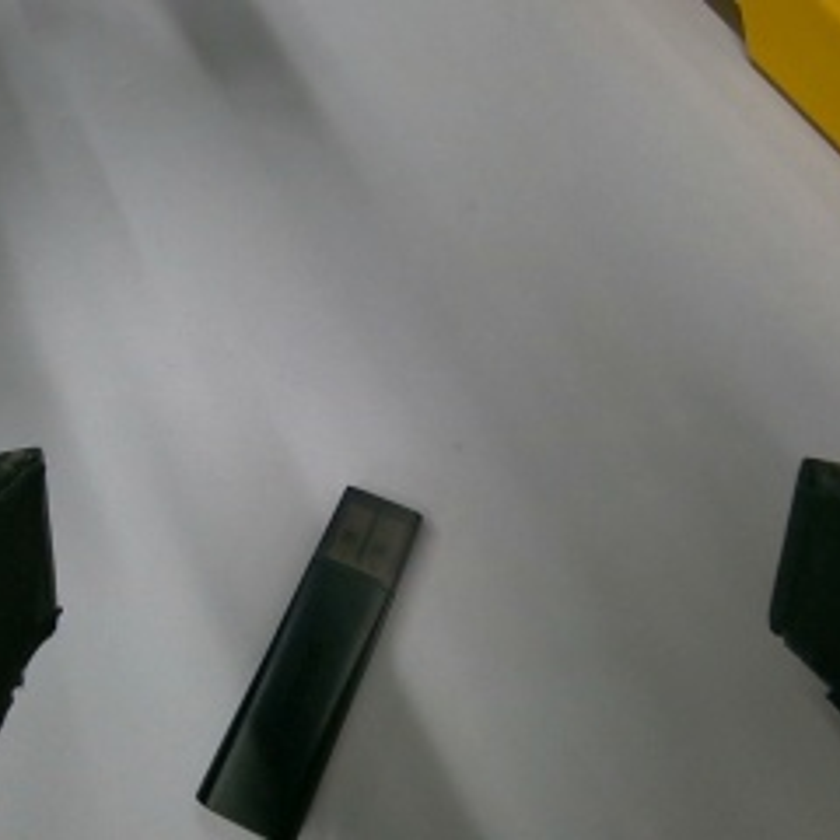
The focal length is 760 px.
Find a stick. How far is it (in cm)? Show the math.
Location: (313, 684)
Endpoints: (270, 641), (358, 683)
Span in the image = sqrt((358 - 270)**2 + (683 - 641)**2) = 98 px
Actual span ~ 1.7 cm
Distance = focal length * actual span / span in the image = 760 * 1.7 / 98 = 13.2 cm
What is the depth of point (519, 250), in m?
0.172
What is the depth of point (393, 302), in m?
0.169
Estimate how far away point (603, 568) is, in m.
0.143
